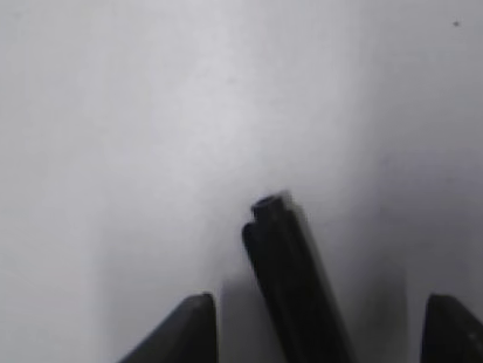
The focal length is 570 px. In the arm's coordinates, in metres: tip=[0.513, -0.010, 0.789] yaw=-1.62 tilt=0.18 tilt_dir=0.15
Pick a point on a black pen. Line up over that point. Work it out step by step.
Black pen: pixel (302, 321)
Where the gripper would land: (316, 319)
Offset right in the picture ≈ -0.004 m
Offset up in the picture ≈ -0.001 m
Picture right, in the arm's axes = (cos(yaw), sin(yaw)) = (cos(-1.62), sin(-1.62)) = (-0.049, -0.999)
Picture up, in the arm's axes = (-sin(yaw), cos(yaw)) = (0.999, -0.049)
Move = offset right · picture right + offset up · picture up = -0.004 · (-0.049, -0.999) + (-0.001) · (0.999, -0.049) = (-0.001, 0.004) m
New position = tip + move = (0.513, -0.010) + (-0.001, 0.004) = (0.512, -0.006) m
Distance to move = √((-0.001)² + 0.004²) = 0.004 m
Lined up before moving (within 0.02 m)? 0.004 < 0.02, so yes
